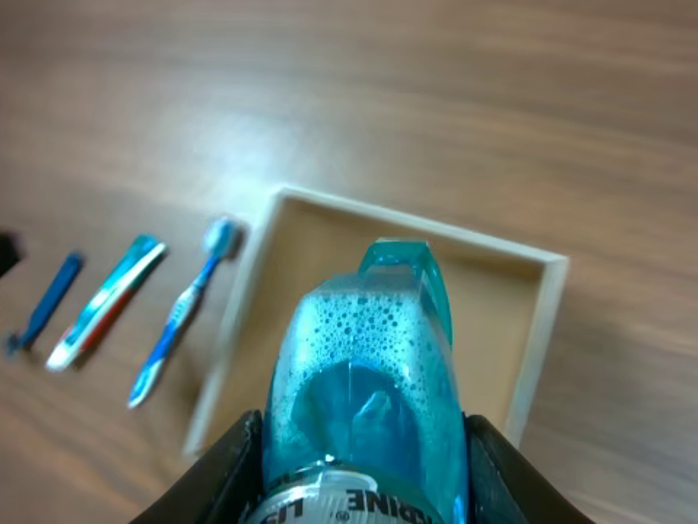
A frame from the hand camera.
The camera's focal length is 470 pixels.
the depth at the surface at [138, 463]? No need to be exact.
about 17 in

the depth at the surface at [162, 72]? No need to be exact.
about 19 in

the depth at the surface at [204, 74]? No need to be exact.
about 18 in

the depth at the surface at [154, 24]? No need to be exact.
about 20 in

